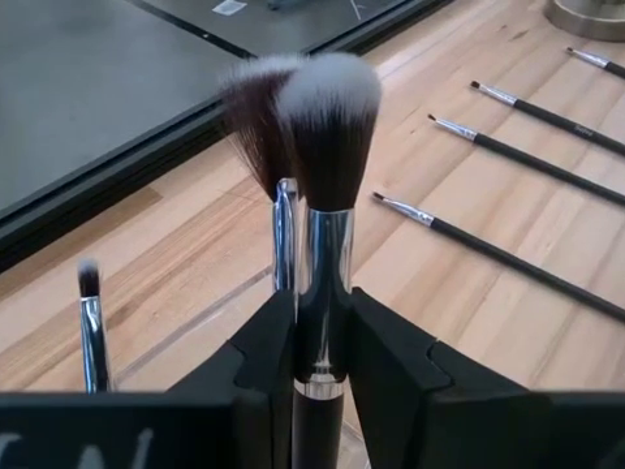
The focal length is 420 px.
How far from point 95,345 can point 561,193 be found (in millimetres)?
273

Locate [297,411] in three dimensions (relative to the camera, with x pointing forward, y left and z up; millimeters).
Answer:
(97, 4, -41)

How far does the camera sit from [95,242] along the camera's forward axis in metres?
0.219

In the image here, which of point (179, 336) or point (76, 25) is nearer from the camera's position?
point (179, 336)

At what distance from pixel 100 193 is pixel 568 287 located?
252mm

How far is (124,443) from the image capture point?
0.033 meters

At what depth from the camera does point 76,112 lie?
5.783 feet

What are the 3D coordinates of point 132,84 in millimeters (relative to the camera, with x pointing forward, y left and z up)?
(1926, 848, 708)

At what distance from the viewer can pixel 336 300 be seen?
0.090 metres

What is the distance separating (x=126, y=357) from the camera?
0.590ft

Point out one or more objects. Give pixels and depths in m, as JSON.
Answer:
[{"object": "silver ferrule", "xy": [317, 293], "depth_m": 0.089}, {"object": "fluffy makeup brush", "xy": [327, 124], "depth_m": 0.078}]

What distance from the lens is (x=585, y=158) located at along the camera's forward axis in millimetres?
290

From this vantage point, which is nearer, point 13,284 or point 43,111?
point 13,284

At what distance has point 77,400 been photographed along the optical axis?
0.034 meters

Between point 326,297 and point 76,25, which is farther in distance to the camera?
point 76,25

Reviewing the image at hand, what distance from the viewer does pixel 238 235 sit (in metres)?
0.230

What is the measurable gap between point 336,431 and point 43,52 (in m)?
2.602

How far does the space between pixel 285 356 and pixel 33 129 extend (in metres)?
2.029
